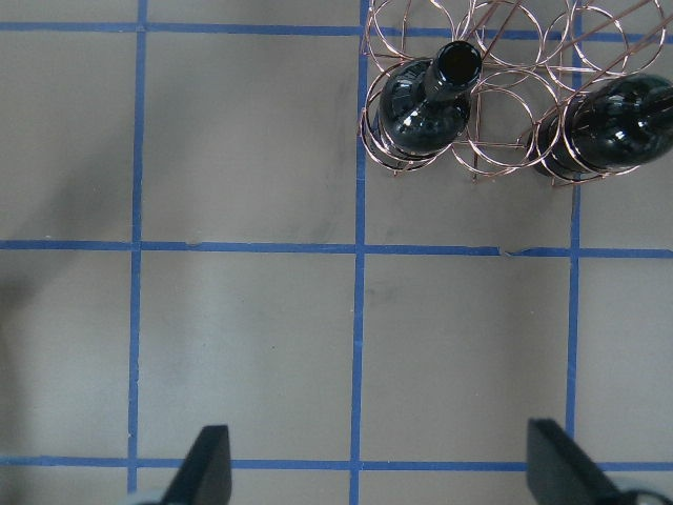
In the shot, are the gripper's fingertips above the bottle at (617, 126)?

No.

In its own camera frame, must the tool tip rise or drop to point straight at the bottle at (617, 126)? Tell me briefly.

Up in the wrist-cam view.

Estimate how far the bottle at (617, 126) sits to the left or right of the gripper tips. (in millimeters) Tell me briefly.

Roughly 201 millimeters right for the bottle at (617, 126).

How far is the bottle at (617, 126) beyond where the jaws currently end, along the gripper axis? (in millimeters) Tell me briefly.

About 224 millimeters.

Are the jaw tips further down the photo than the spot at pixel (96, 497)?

No.

